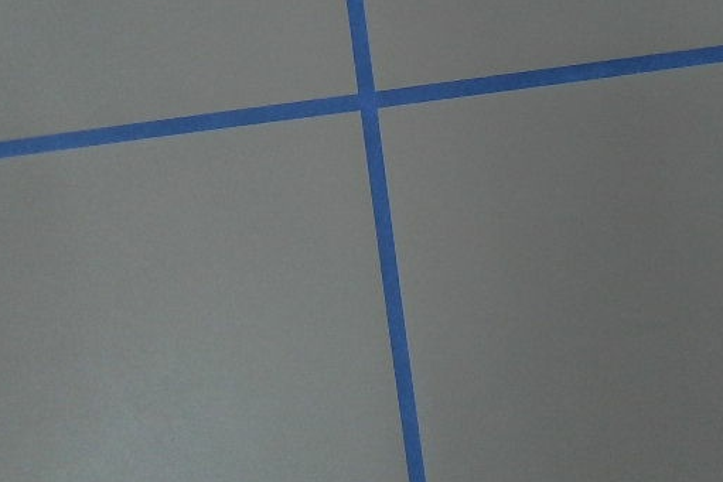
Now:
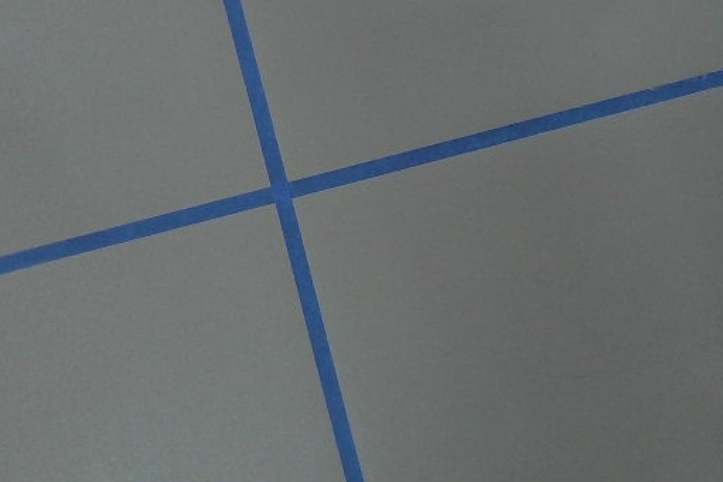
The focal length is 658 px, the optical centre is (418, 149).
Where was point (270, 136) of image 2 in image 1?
[364, 42]
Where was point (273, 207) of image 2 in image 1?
[358, 113]
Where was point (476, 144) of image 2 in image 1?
[570, 76]
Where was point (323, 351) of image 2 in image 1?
[390, 262]
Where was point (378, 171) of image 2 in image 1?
[467, 91]
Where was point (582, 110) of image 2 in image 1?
[687, 54]
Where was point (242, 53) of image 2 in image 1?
out of view
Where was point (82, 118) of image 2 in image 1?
[183, 2]
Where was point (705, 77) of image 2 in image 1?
out of view
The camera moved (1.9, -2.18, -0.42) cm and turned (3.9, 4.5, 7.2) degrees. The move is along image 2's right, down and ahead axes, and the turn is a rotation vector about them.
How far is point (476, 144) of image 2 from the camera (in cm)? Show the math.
Same point in image 1: (570, 76)
Lens distortion: small
Without the rotation = (570, 76) rotated by (-3.9, -4.5, -7.2) degrees = (508, 107)
Shift in y = 107 - 144 = -37 px
Pixels from centre = 107 - 149 = -42 px
Depth = (focal length × move down - pixels from centre × move ahead) / shift = (658 × (-2.18) - (-42) × (-0.42)) / (-37) = (-1434.44 - 17.64) / (-37) = -1452.08 / (-37) = 39.2 cm
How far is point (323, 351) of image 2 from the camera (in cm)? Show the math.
Same point in image 1: (390, 262)
Lens distortion: small
Without the rotation = (390, 262) rotated by (-3.9, -4.5, -7.2) degrees = (355, 315)
Shift in y = 315 - 351 = -36 px
Pixels from centre = 315 - 149 = 166 px
Depth = (focal length × move down - pixels from centre × move ahead) / shift = (658 × (-2.18) - 166 × (-0.42)) / (-36) = (-1434.44 - (-69.72)) / (-36) = -1364.72 / (-36) = 37.9 cm
